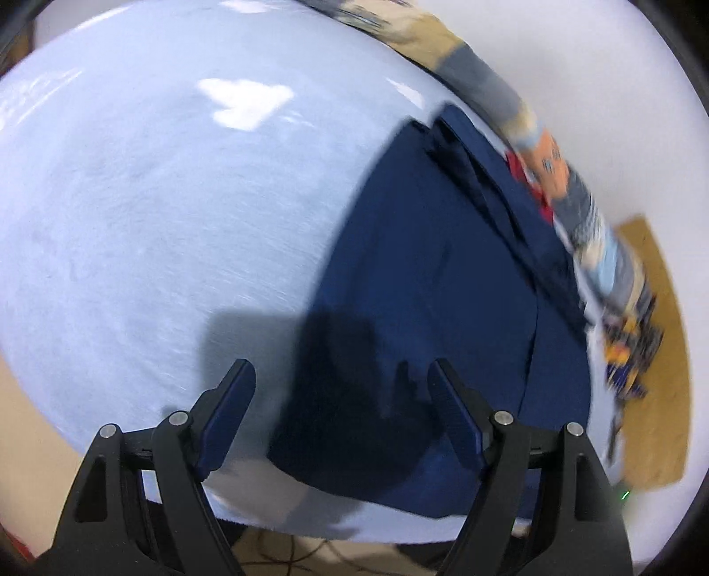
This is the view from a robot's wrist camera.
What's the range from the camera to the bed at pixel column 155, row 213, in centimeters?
13.3 cm
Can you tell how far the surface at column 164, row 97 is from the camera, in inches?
6.0 in
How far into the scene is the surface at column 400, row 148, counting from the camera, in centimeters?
23.8 cm
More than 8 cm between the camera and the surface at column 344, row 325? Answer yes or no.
yes
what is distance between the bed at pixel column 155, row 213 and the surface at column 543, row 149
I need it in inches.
30.9 in
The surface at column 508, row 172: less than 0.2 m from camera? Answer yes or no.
no
